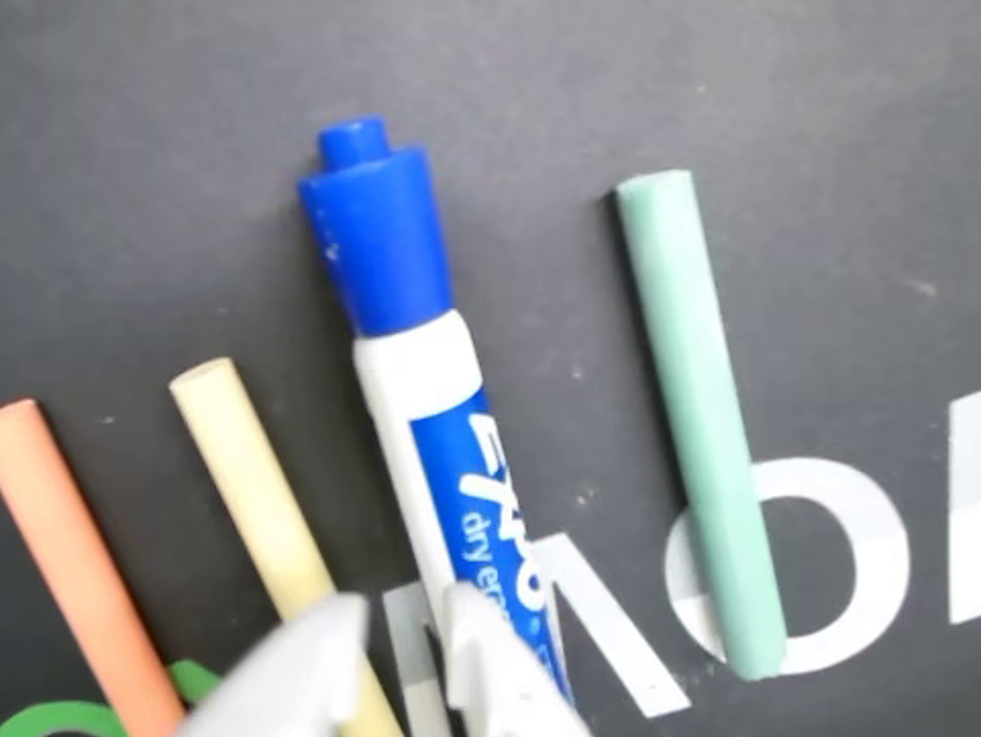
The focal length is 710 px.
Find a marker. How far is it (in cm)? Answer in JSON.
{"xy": [370, 205], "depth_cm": 8.8}
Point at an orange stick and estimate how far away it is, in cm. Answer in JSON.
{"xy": [11, 437], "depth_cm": 11.0}
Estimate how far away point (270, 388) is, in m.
0.11
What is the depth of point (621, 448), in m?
0.11
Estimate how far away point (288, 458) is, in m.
0.12
